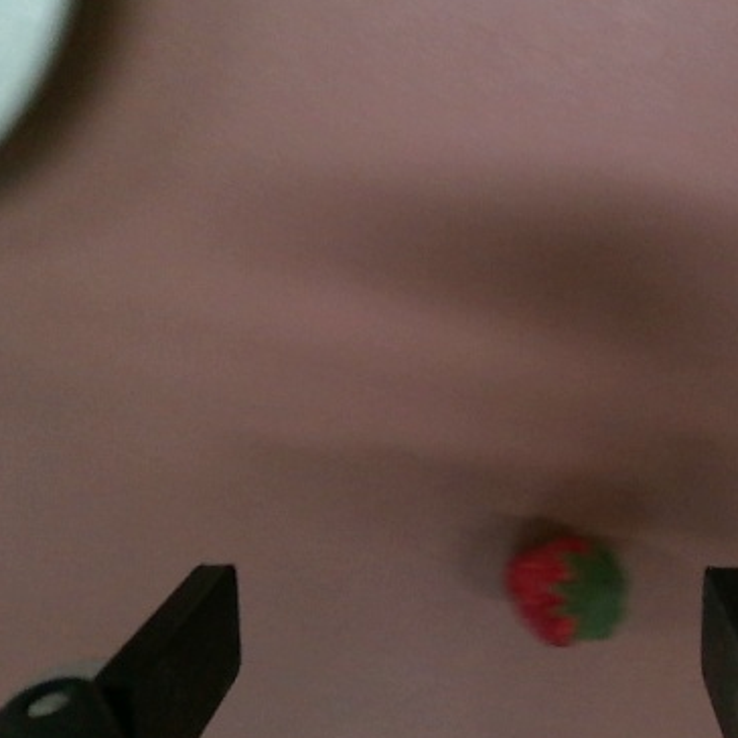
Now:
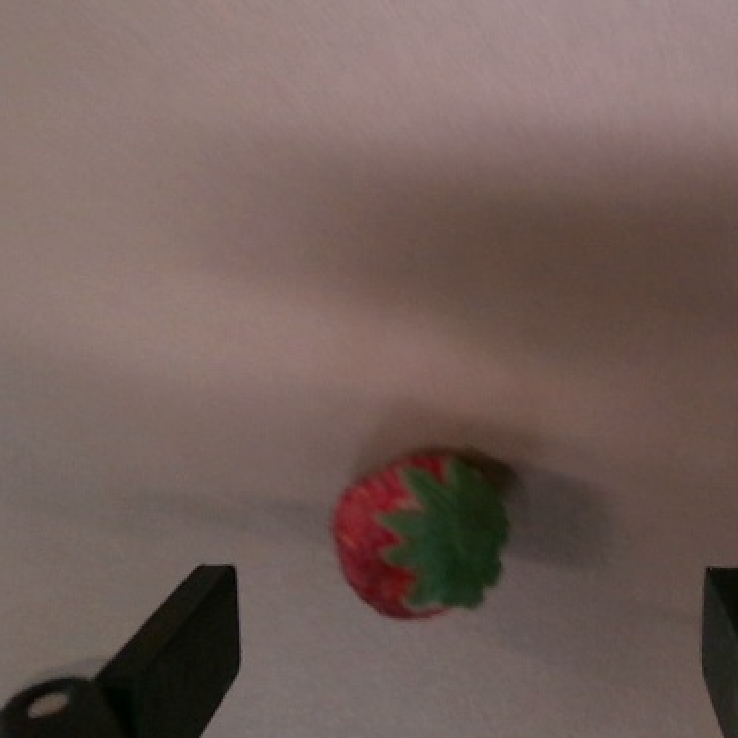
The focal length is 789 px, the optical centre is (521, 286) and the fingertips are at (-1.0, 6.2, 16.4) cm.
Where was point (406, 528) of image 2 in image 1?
[567, 594]
